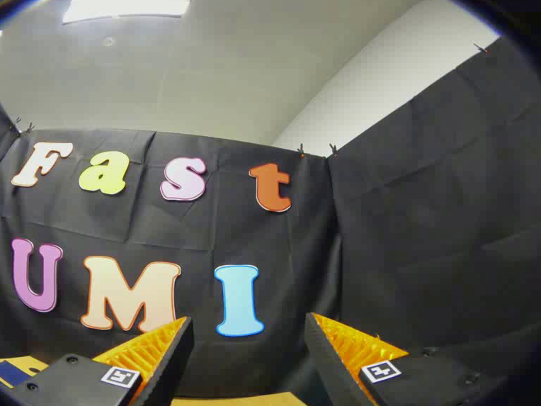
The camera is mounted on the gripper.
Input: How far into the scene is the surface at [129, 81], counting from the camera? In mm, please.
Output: ~1608 mm
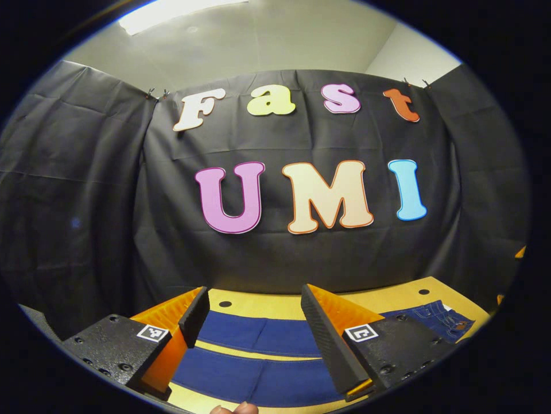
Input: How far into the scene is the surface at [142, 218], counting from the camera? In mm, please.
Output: ~797 mm
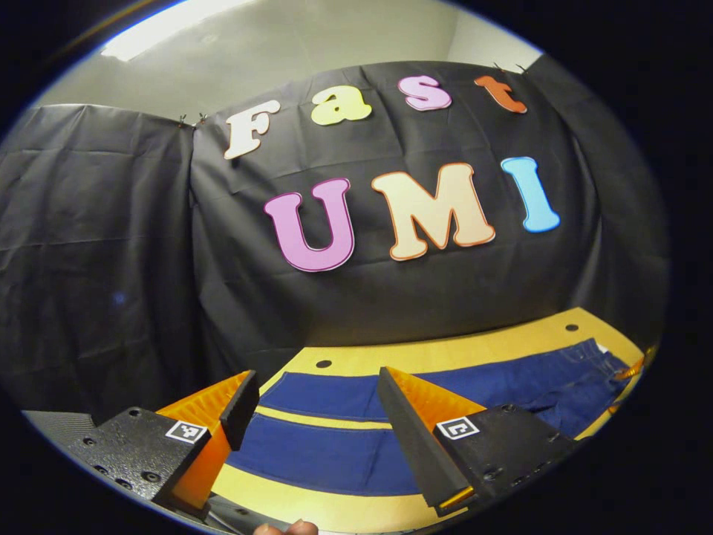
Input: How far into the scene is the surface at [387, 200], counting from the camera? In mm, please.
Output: ~691 mm
